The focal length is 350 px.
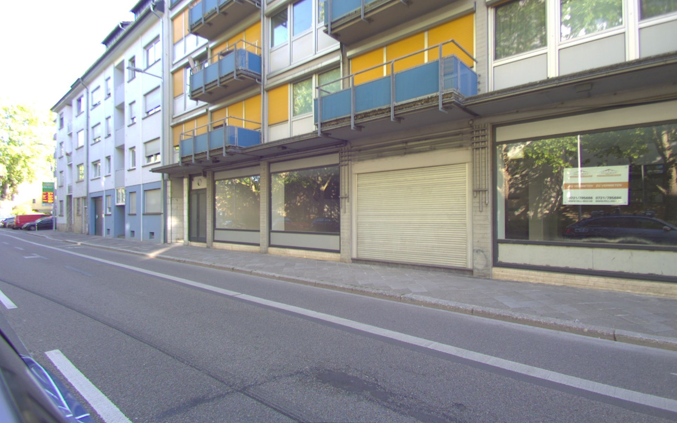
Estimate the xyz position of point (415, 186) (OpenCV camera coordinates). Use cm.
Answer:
(200, -62, 917)

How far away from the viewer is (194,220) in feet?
55.5

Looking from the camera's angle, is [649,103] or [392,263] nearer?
[649,103]

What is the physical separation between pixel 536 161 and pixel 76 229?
117 ft

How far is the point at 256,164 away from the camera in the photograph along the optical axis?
1359cm

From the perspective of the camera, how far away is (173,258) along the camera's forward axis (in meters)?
13.2

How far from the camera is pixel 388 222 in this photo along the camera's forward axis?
9.69m

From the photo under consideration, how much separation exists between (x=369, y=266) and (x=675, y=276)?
609 centimetres

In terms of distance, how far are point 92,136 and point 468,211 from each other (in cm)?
3104

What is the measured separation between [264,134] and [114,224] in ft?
57.5

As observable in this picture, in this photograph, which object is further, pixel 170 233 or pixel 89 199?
pixel 89 199

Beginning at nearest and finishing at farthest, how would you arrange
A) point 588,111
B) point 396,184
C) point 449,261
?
point 588,111, point 449,261, point 396,184

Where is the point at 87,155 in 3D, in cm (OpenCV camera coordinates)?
(-2051, -448, 2861)

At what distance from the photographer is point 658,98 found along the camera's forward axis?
20.1 feet

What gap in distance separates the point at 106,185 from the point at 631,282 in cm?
2926

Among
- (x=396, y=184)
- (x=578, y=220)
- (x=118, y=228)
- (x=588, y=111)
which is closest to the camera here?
(x=588, y=111)

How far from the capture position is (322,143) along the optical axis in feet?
35.6

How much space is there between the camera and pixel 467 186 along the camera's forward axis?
27.1ft

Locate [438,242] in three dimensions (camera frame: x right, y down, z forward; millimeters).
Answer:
(2452, 752, 8728)

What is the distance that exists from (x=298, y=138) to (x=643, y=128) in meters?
7.88

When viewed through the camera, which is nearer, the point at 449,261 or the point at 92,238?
the point at 449,261

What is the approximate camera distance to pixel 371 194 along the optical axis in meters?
10.1

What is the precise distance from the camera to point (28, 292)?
7213 millimetres
